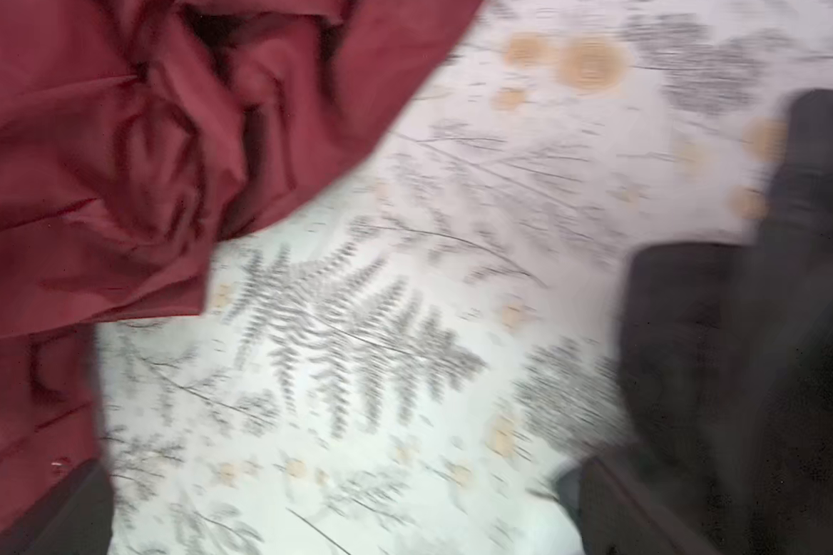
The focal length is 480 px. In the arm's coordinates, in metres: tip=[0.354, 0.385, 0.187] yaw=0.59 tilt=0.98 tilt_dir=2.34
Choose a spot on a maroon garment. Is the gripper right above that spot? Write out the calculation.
Maroon garment: at (175, 62)
Spot straight below the gripper: (426, 485)
Error right in the picture ≈ -0.143 m
Error up in the picture ≈ 0.240 m
Picture right, in the arm's axes = (cos(yaw), sin(yaw)) = (cos(0.59), sin(0.59)) = (0.831, 0.556)
Picture up, in the arm's axes = (-sin(yaw), cos(yaw)) = (-0.556, 0.831)
Move = error right * picture right + error up * picture up = -0.143 * (0.831, 0.556) + 0.240 * (-0.556, 0.831) = (-0.252, 0.120) m
New position = tip + move = (0.354, 0.385) + (-0.252, 0.120) = (0.102, 0.505) m
Distance to move = sqrt((-0.252)^2 + 0.120^2) = 0.279 m
Lined up (within 0.02 m)? 0.279 >= 0.02, so no
